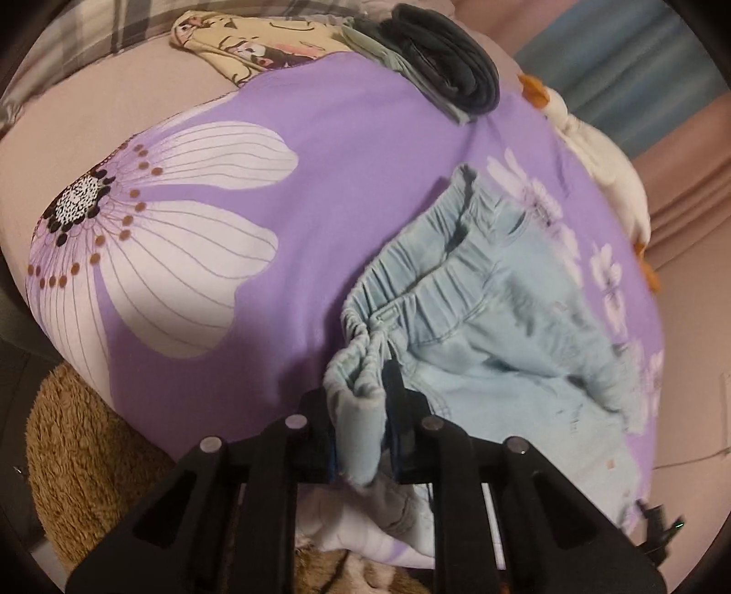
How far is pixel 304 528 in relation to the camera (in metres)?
0.092

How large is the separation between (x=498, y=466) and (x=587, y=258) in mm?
536

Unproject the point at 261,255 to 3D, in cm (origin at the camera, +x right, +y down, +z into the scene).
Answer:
(-4.8, -2.0, 12.2)

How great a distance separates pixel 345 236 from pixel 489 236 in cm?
10.9

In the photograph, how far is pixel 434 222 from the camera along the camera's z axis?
0.562 ft

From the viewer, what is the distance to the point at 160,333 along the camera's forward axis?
0.090 metres

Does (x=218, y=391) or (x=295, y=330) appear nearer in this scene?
(x=218, y=391)

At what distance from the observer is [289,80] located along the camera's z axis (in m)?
0.172

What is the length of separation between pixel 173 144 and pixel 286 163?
0.073 metres

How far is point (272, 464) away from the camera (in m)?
0.060

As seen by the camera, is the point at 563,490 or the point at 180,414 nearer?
the point at 563,490

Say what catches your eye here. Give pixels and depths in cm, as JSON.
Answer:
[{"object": "elasticated waistband", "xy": [425, 283], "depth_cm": 14.7}]

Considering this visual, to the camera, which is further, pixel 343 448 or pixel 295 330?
pixel 295 330

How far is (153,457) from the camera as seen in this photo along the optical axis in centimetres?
8.3

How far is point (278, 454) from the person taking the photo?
63 mm

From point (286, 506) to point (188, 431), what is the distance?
6.6 centimetres

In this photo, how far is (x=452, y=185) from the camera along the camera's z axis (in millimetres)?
184

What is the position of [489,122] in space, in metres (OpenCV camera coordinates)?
(0.224, -0.319, 0.397)
